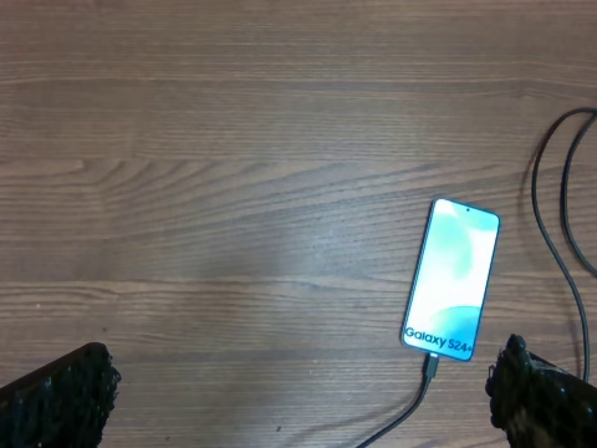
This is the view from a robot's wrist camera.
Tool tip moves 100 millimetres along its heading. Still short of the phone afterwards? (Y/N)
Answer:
Y
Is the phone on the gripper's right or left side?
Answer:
right
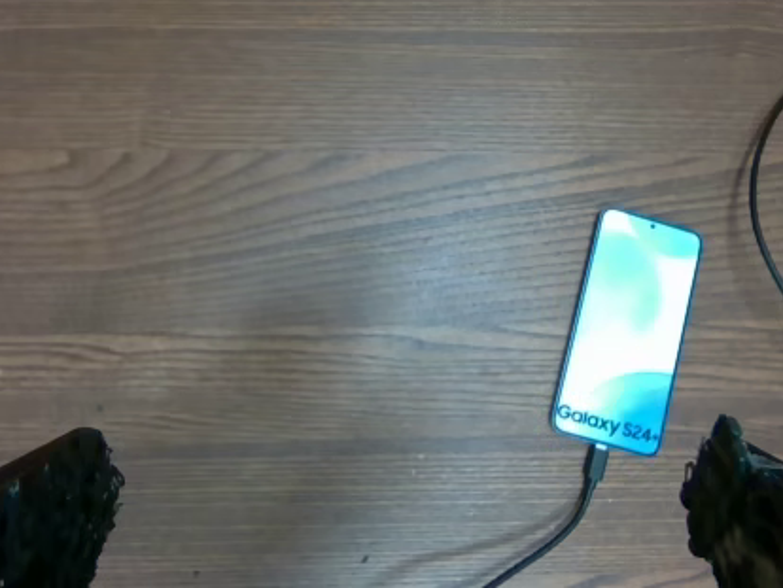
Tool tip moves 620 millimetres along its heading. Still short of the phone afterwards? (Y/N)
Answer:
N
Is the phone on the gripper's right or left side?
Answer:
right
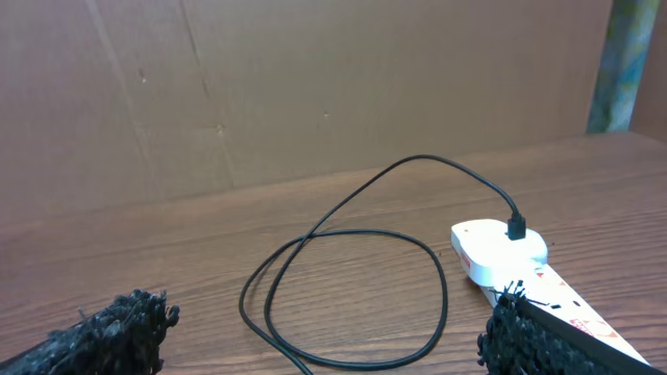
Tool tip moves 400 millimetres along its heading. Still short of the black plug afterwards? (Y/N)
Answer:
N
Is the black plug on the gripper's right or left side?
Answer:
right
